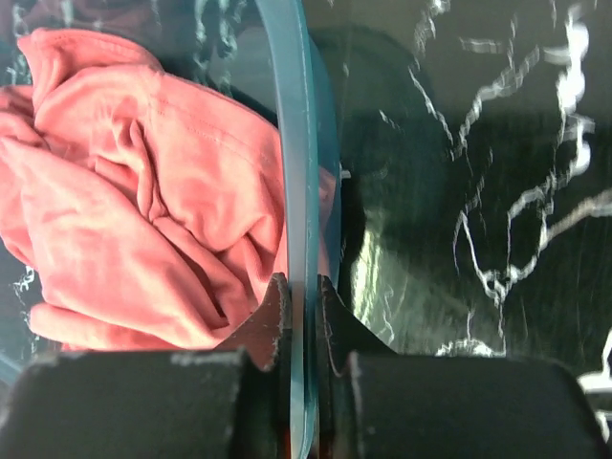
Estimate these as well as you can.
Which of these two is further from the camera: point (310,302), point (244,243)?
A. point (244,243)
B. point (310,302)
Answer: A
Which of these two is further from the camera: point (300,305), point (517,158)?
A. point (300,305)
B. point (517,158)
Answer: B
Which of these two is further from the camera: point (201,318), point (288,111)?
A. point (201,318)
B. point (288,111)
Answer: A
What's the spatial distance between point (244,243) and point (310,302)?
A. 23 millimeters
B. 78 millimeters
C. 34 millimeters
D. 52 millimeters
Answer: B
Using depth, how far is point (430,67) from point (300,305)?
A. 501 millimeters
B. 1034 millimeters
C. 118 millimeters
D. 243 millimeters
Answer: C
Please give distance of point (517,158) from point (288,111).
A. 96 millimeters
B. 50 millimeters
Answer: A
Is it more than 200 millimeters from the camera to point (430,67)?
A. No
B. Yes
Answer: A
